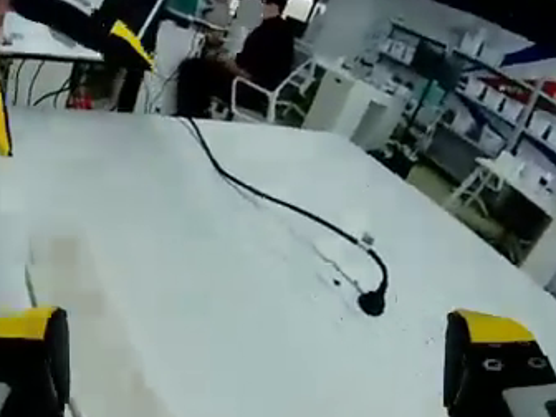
In camera coordinates, pixel <325, 161> has a depth of 84.3 cm.
In camera coordinates, pixel <530, 308> has a depth of 59.2 cm.
In camera coordinates, pixel <278, 356> has a depth of 31.4 cm.
